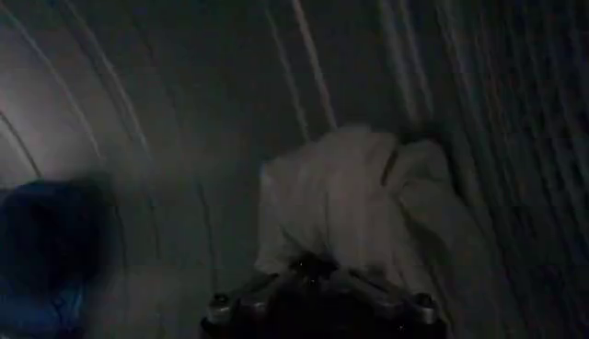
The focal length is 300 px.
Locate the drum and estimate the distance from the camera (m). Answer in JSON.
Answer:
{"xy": [138, 110], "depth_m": 0.239}

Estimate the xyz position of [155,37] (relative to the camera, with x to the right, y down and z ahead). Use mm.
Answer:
(-104, -100, 228)

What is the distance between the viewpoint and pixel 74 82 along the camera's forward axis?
24.6 centimetres

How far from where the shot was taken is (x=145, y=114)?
0.24 meters

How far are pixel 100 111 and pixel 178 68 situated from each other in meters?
0.08

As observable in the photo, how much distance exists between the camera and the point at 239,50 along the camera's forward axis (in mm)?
220

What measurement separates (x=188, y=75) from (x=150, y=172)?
0.271 feet

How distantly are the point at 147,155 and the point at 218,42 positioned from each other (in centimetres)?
10.4

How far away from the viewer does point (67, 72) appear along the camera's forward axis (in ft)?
0.81

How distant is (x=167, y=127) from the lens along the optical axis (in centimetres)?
23.6

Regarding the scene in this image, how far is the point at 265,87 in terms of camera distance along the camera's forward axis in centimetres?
22.1

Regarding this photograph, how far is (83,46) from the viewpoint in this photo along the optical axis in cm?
24.0

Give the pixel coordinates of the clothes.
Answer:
(359, 202)

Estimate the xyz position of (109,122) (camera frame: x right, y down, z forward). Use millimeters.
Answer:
(-149, -39, 246)

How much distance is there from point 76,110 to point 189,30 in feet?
0.39

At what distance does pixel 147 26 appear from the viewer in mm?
228
